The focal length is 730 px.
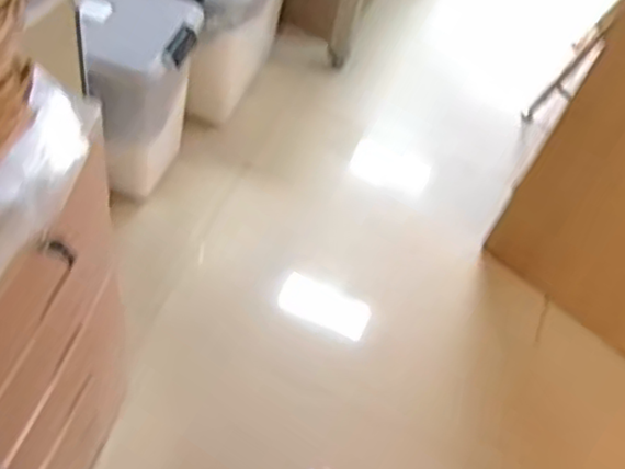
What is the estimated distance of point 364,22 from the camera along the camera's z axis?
2.571 metres

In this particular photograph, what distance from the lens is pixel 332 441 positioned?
1.753m

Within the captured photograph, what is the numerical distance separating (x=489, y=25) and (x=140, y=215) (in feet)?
4.660

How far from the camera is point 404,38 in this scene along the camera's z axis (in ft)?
8.234

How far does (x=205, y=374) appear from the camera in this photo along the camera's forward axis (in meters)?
1.755

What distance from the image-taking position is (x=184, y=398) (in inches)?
66.90

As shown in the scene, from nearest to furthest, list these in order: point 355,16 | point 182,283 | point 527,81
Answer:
point 182,283 → point 355,16 → point 527,81

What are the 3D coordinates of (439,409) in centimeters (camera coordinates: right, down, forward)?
(28.3, 41.4, 181.5)

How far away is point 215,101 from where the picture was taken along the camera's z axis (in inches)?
81.04

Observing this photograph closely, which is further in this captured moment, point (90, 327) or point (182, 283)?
point (182, 283)

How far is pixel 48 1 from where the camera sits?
1.321 meters

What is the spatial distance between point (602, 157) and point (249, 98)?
1158 millimetres

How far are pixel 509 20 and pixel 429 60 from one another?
422 millimetres

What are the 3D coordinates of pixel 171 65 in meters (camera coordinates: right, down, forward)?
(-0.323, -0.382, 1.627)

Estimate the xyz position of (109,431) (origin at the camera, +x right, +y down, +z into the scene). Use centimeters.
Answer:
(-45.2, 43.5, 156.2)

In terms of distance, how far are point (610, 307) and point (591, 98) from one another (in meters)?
0.552

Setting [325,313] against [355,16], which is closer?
[325,313]

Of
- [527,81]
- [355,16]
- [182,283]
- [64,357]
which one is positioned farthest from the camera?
[527,81]

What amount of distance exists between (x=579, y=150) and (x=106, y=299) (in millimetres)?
1067

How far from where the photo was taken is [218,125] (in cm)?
213.2

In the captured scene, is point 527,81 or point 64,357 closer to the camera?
point 64,357

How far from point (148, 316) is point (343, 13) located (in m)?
1.090

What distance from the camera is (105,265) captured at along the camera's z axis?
3.760 ft
